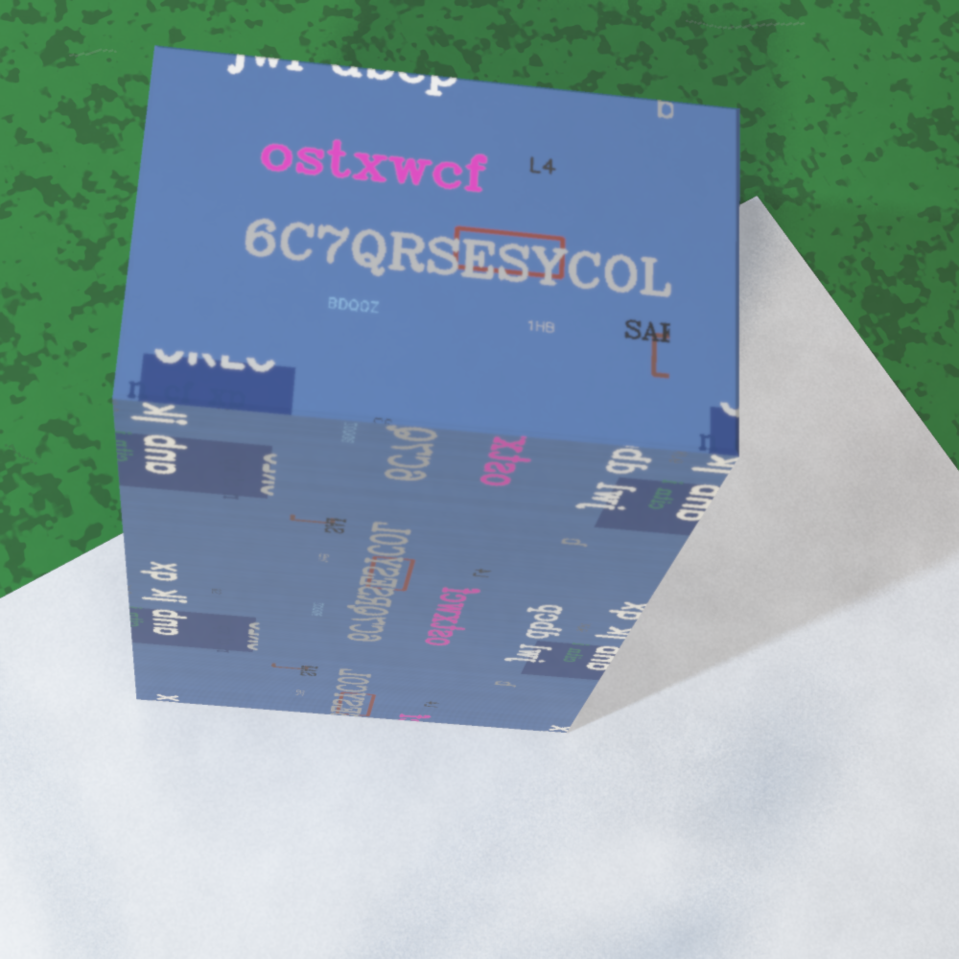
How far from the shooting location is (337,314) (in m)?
0.324

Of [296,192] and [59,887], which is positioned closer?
[296,192]

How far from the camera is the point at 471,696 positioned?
451mm

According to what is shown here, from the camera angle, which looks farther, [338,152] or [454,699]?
[454,699]

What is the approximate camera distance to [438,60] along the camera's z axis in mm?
535

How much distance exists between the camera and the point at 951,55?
1.819ft

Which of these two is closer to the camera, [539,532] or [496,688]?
[539,532]

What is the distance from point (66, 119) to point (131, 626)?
154mm

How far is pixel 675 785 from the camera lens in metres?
0.473

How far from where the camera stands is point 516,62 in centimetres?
53.7

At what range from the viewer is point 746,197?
1.743 feet

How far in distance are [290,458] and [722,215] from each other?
78 mm

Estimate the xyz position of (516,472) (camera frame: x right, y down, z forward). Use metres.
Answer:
(0.006, -0.001, 0.335)

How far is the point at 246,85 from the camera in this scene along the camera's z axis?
33.7 centimetres

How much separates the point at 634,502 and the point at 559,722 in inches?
5.15

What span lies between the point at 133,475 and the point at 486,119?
3.12 inches

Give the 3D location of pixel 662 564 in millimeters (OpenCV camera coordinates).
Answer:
(31, 15, 370)

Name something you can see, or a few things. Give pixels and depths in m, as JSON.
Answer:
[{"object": "box", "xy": [415, 384], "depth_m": 0.322}]
